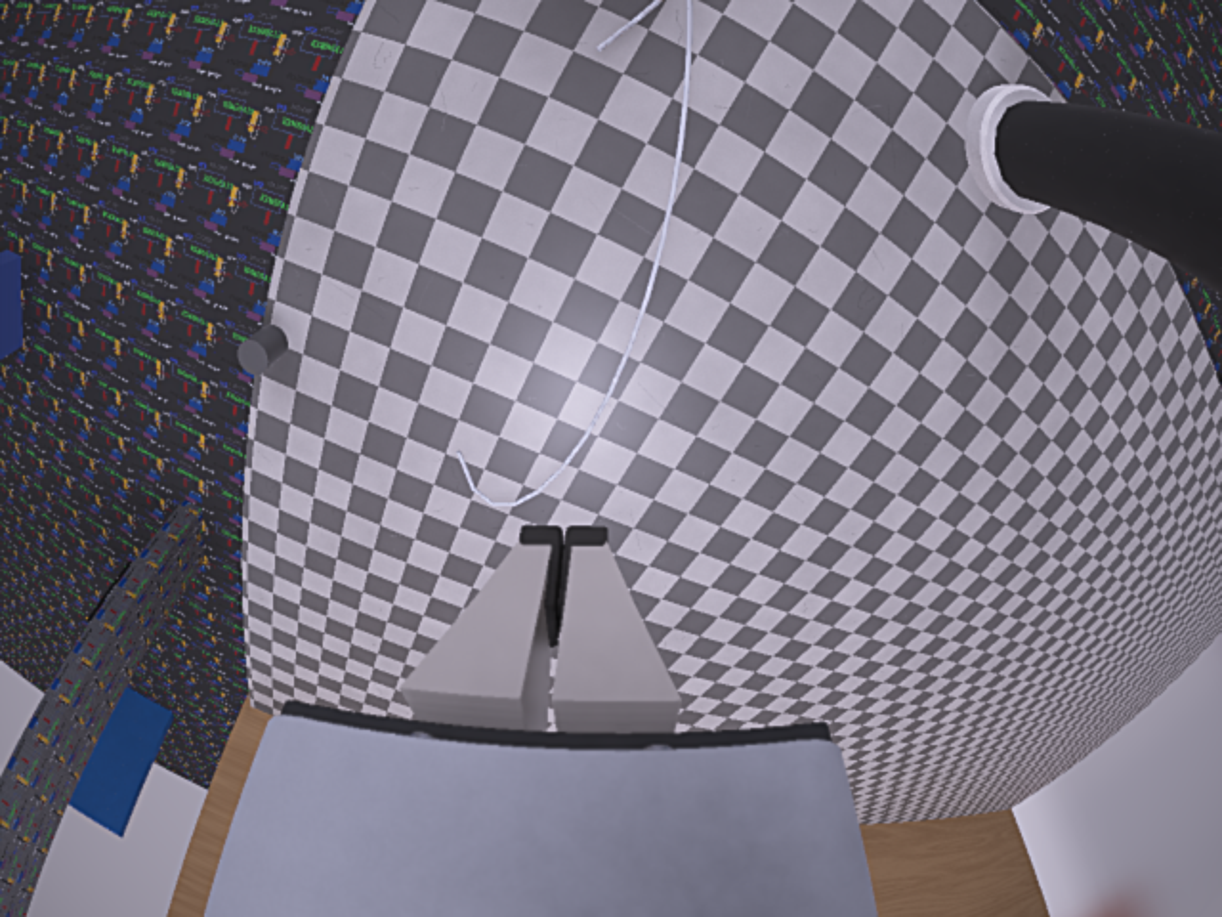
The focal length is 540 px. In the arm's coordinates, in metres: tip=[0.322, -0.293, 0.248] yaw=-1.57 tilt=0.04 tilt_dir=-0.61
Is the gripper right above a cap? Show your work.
Cap: pixel (262, 350)
Going straight down, the gripper lands at: (586, 284)
Gap right in the picture ~ -0.213 m
Gap up in the picture ~ -0.022 m
Picture right, in the arm's axes = (cos(yaw), sin(yaw)) = (cos(-1.57), sin(-1.57)) = (0.001, -1.000)
Picture up, in the arm's axes = (-sin(yaw), cos(yaw)) = (1.000, 0.001)
Move = gap right * picture right + gap up * picture up = -0.213 * (0.001, -1.000) + (-0.022) * (1.000, 0.001) = (-0.022, 0.213) m
Goal = tip + move = (0.322, -0.293) + (-0.022, 0.213) = (0.300, -0.080) m
Distance to move = sqrt((-0.022)**2 + 0.213**2) = 0.214 m
Lined up (within 0.02 m)? 0.214 >= 0.02, so no
